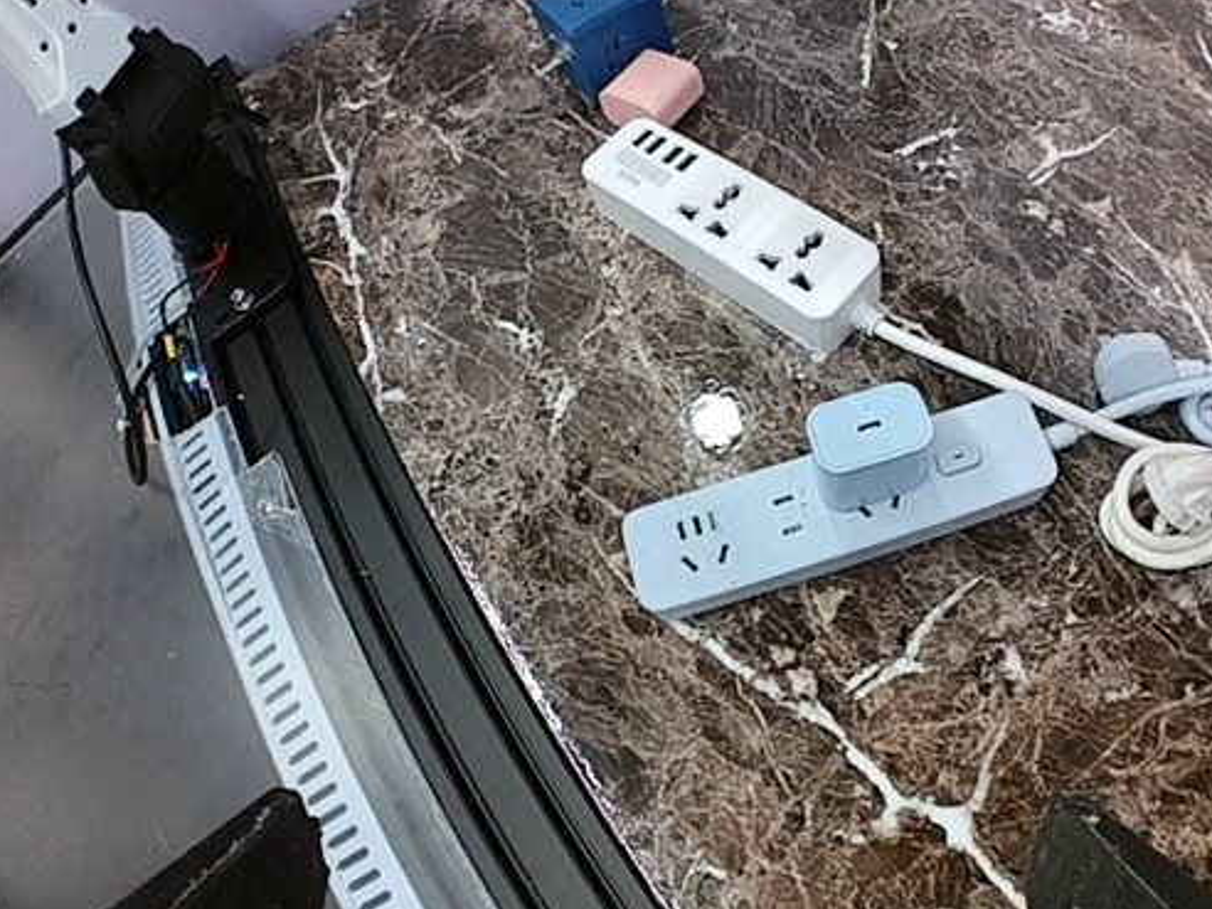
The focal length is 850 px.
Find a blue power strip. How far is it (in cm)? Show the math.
Location: (735, 540)
Endpoints: (630, 556), (1036, 418)
Size in the image = √((1036 - 630)² + (556 - 418)²) = 429 px
Actual size ≈ 17.2 cm
Distance from the camera = focal length × actual size / size in the image = 850 × 17.2 / 429 = 34.1 cm
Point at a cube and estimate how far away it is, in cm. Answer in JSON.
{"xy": [604, 16], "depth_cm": 42.8}
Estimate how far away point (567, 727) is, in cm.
33.1
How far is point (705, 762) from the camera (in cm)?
31.6
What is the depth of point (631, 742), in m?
0.33
